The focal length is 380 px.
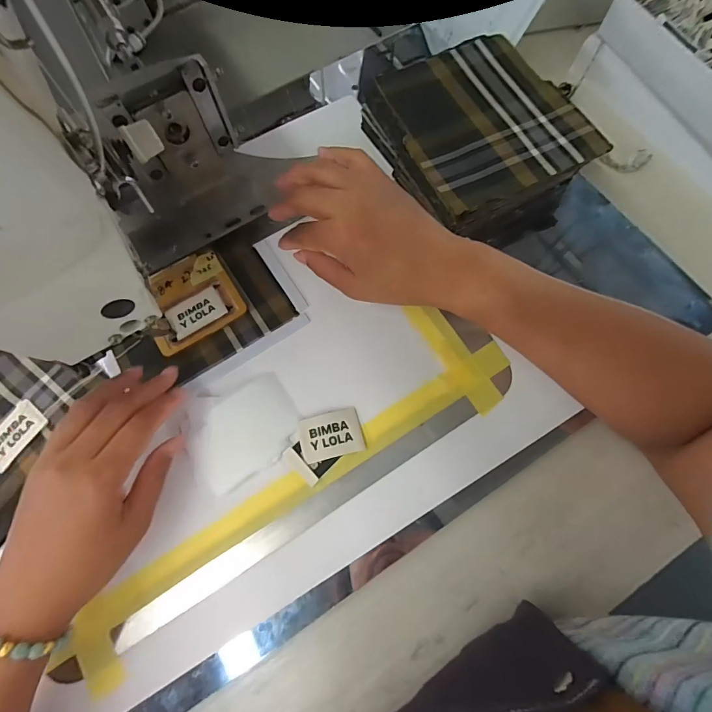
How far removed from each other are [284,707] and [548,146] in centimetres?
48.1

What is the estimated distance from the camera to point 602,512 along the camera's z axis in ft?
0.97

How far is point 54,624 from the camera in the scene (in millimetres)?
219

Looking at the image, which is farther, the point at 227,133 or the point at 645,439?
the point at 227,133

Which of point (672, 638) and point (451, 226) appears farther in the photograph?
point (451, 226)

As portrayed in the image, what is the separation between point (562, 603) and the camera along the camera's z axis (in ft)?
0.90

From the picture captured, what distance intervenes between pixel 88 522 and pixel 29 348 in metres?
0.11

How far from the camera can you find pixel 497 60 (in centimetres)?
35.7

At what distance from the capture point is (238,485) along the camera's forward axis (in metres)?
0.29

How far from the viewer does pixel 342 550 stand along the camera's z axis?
11.00 inches

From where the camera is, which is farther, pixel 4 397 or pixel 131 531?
pixel 4 397

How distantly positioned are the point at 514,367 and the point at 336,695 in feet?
0.91

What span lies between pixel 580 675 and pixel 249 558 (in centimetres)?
20.8

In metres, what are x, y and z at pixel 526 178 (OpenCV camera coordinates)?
(0.142, -0.148, 0.316)

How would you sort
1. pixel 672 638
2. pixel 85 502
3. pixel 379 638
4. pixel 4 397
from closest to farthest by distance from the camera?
pixel 672 638 < pixel 85 502 < pixel 379 638 < pixel 4 397

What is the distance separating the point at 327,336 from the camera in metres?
0.33

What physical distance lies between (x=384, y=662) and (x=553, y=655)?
0.13 m

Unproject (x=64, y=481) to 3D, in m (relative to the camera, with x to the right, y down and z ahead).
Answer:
(-0.171, 0.074, 0.223)

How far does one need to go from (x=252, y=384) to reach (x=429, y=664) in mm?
244

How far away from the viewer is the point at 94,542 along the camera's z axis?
0.23 metres

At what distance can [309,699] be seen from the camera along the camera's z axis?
10.59 inches

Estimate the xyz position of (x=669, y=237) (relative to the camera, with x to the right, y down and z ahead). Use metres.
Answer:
(0.325, -0.123, 0.393)

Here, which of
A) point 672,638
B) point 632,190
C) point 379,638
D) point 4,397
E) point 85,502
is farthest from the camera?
point 632,190
